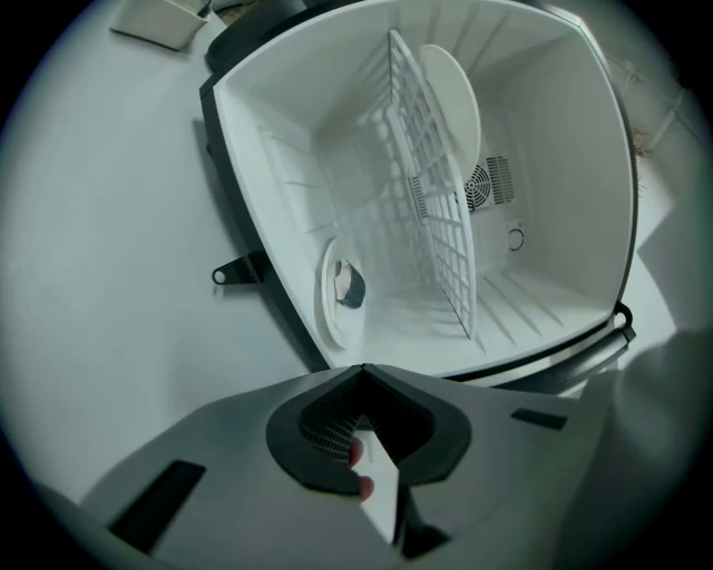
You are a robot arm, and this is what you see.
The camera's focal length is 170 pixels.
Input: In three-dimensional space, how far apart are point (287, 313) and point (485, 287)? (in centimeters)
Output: 31.9
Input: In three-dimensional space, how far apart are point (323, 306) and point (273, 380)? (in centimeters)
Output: 10.5
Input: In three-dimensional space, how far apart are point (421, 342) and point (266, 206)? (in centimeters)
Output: 24.4
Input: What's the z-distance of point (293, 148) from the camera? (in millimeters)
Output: 189
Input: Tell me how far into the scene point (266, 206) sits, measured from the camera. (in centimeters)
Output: 13.7
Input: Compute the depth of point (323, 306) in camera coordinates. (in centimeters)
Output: 17.9
